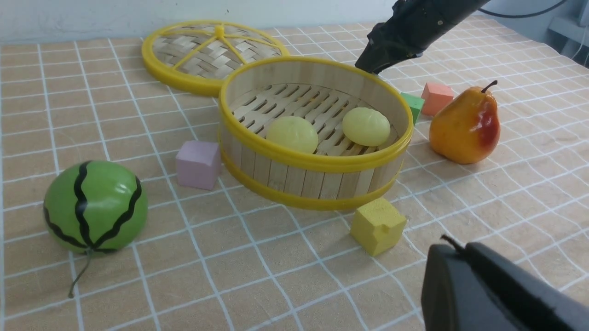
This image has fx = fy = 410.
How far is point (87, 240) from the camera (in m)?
0.32
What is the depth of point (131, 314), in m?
0.32
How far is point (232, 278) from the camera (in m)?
0.35
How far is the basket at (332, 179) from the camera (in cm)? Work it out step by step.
Actual span ~ 20.1 cm
Edge pixels: (219, 122), (407, 145)
Span in the image = sqrt((407 - 219)**2 + (145 - 122)**2) = 189 px
Depth = focal length * actual span / span in the image = 410 * 20.1 / 189 = 43.6 cm
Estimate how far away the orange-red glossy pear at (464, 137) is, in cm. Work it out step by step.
Actual span ~ 8.7 cm
Edge pixels: (462, 92), (466, 164)
Span in the image = sqrt((466 - 462)**2 + (164 - 92)**2) = 72 px
Depth = focal length * actual span / span in the image = 410 * 8.7 / 72 = 49.5 cm
